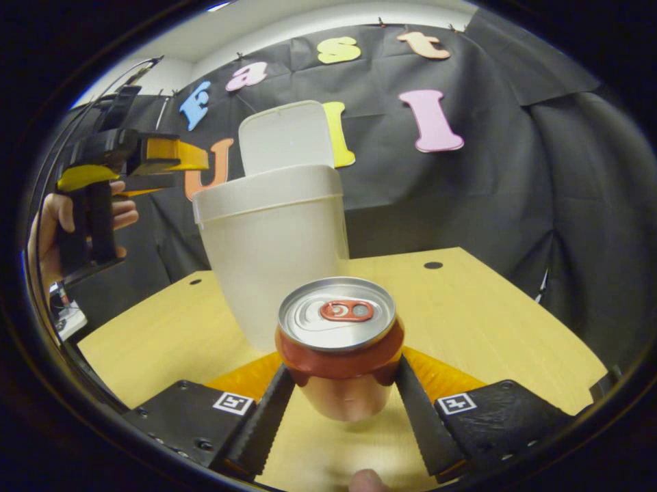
**Next: the garbage bin seen at (273, 260) or the pop can seen at (337, 349), which is closer to the camera?**
The pop can.

**checking depth order, point (300, 414) or the worktop seen at (508, 321) nearer the camera?**
Point (300, 414).

**What's the z-distance of point (468, 323) from the camera? [centimetres] Round it.**
29 centimeters.

**which one closer to camera, point (211, 139) or point (341, 387)?**
Point (341, 387).

